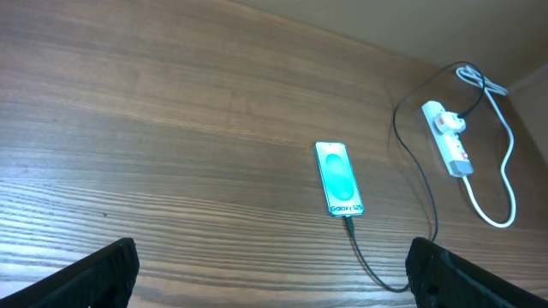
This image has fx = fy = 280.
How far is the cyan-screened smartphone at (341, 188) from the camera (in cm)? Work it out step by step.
Actual span ≈ 14.2 cm
Endpoints: (331, 142), (347, 215)
Apparent span = √((347 - 331)² + (215 - 142)²) = 75 px
Depth = focal length × actual span / apparent span = 280 × 14.2 / 75 = 53.0 cm
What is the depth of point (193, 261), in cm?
36.7
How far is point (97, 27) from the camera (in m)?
0.489
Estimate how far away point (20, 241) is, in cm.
31.5
